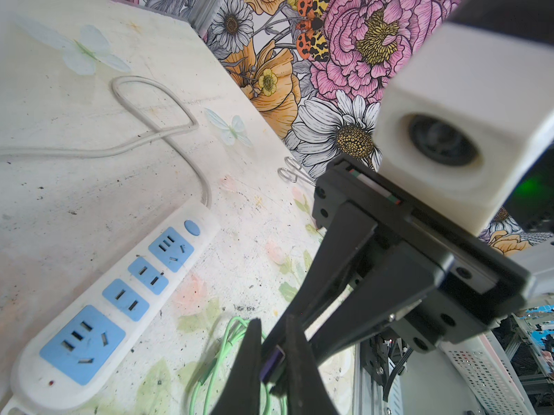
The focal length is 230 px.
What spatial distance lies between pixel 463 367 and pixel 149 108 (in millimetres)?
951

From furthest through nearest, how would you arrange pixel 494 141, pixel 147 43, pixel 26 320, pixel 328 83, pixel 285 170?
pixel 328 83, pixel 285 170, pixel 147 43, pixel 26 320, pixel 494 141

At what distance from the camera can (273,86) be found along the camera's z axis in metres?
0.654

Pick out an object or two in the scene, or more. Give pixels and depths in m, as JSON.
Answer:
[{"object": "white power strip", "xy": [113, 308], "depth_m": 0.177}]

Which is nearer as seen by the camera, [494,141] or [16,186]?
[494,141]

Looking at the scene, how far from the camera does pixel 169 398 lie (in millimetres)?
196

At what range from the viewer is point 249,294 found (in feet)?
1.001

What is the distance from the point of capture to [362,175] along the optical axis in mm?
132

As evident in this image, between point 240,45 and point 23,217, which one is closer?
point 23,217

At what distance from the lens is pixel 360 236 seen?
0.376 feet

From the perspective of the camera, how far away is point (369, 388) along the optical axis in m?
0.382

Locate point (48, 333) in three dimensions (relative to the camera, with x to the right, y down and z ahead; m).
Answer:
(-0.148, 0.076, 0.152)

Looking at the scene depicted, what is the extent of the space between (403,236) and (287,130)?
0.620 metres

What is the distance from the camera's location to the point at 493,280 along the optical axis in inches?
4.00

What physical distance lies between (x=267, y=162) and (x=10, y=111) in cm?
38.1

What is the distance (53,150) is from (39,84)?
0.289 feet

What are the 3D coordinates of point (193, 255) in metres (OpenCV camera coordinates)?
(-0.088, 0.047, 0.245)

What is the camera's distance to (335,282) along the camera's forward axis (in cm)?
11.9
